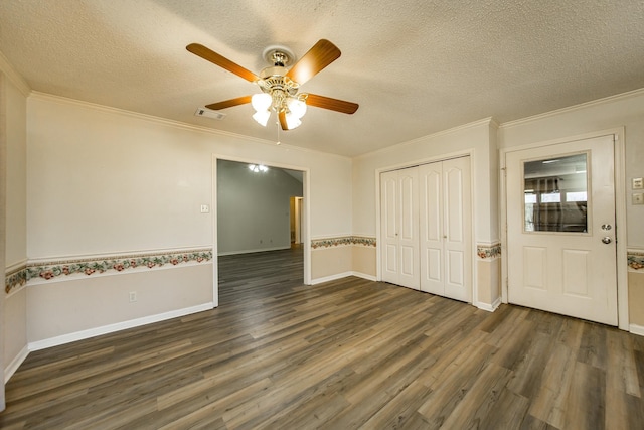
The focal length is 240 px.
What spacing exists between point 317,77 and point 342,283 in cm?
337

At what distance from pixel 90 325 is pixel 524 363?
416 cm

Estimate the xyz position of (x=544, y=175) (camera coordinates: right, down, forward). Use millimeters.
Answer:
(2762, -486, 2996)

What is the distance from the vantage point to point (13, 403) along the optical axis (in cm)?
164

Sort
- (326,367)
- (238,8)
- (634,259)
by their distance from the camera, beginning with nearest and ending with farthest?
(238,8)
(326,367)
(634,259)

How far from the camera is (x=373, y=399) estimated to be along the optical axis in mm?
1659

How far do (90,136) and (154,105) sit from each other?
76 cm

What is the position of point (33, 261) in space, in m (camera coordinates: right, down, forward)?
(-2.76, 0.44, 2.31)

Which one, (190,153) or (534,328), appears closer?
(534,328)

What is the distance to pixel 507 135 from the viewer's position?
3.22m

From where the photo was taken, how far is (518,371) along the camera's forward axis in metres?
1.92

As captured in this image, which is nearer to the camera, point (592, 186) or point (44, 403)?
point (44, 403)

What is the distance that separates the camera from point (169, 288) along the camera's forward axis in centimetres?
299

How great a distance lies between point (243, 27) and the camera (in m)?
1.54

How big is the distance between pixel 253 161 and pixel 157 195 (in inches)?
53.0

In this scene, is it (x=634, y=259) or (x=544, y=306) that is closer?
(x=634, y=259)

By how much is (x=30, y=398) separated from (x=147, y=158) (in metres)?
2.29

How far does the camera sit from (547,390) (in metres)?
1.71

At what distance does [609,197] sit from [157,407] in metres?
4.52

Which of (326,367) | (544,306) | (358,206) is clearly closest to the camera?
(326,367)

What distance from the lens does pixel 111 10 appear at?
1410 millimetres

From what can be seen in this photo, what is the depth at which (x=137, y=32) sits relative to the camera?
5.17 feet

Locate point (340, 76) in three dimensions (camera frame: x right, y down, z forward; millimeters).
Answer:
(159, -1186, 2064)
